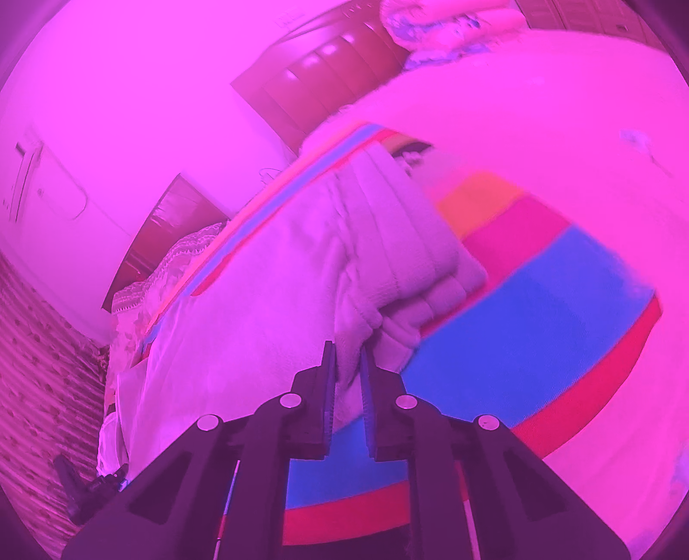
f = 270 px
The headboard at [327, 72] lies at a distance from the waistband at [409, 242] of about 58.3 inches.
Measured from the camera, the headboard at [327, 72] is 43.0 inches away.
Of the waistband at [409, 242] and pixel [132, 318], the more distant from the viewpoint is pixel [132, 318].
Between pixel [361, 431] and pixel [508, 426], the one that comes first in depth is pixel [508, 426].
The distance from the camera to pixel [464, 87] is 20.2 inches.
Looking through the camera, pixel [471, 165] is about 7.3 inches away.
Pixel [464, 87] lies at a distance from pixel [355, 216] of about 26.0 inches.
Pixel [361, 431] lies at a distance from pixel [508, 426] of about 2.7 inches.
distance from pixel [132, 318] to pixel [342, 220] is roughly 78.3 inches
